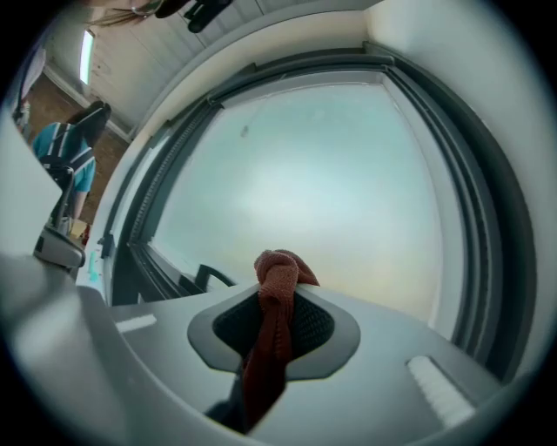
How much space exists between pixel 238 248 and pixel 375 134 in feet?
1.23

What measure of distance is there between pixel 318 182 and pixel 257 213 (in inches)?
5.07

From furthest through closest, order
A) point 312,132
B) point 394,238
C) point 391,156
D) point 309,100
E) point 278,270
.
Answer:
point 309,100 > point 312,132 > point 391,156 > point 394,238 > point 278,270

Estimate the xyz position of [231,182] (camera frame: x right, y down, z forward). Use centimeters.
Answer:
(-11.9, -9.2, 31.1)

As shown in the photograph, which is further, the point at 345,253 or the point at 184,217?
the point at 184,217

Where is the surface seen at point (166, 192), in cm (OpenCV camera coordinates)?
(-43.9, -10.7, 41.8)

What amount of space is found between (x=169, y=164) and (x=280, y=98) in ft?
1.65

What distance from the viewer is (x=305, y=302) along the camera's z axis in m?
0.07

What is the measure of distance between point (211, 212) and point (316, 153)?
272 mm

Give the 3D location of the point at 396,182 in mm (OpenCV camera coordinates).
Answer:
(202, -63, 178)

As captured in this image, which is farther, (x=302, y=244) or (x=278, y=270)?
(x=302, y=244)

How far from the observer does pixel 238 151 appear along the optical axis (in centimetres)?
35.0

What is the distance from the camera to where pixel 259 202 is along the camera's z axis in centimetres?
25.7

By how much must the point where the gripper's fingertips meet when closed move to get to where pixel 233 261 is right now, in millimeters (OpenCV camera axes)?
(-77, 26, 125)

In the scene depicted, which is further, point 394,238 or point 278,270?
point 394,238

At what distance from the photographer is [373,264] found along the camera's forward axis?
0.515 feet

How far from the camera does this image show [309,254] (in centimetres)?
19.2

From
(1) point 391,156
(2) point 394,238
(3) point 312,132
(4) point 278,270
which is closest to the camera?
(4) point 278,270

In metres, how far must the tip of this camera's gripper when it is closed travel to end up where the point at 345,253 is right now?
0.12

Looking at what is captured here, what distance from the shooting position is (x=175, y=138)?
42.8cm

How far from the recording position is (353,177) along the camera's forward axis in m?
0.21

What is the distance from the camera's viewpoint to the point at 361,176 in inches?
8.04

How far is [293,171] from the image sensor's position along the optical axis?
25.5cm

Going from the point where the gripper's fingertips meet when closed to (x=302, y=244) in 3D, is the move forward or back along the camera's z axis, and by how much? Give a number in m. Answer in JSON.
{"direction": "forward", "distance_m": 0.095}

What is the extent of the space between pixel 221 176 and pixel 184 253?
0.23 metres

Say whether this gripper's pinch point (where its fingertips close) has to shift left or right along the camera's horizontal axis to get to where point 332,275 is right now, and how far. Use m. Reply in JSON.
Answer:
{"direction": "right", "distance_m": 0.082}

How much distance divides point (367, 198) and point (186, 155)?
0.65 meters
